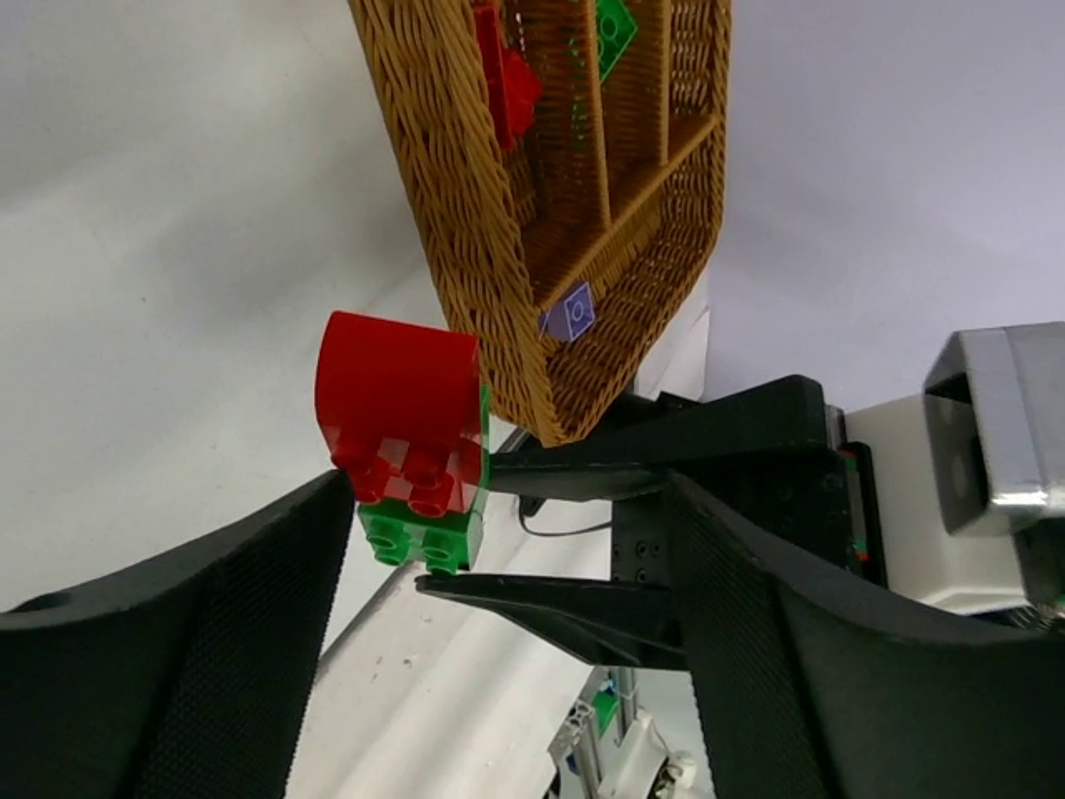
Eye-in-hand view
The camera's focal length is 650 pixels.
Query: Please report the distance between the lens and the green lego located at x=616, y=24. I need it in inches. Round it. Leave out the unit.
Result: 15
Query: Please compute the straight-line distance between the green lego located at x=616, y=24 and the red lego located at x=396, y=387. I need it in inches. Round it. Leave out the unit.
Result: 13
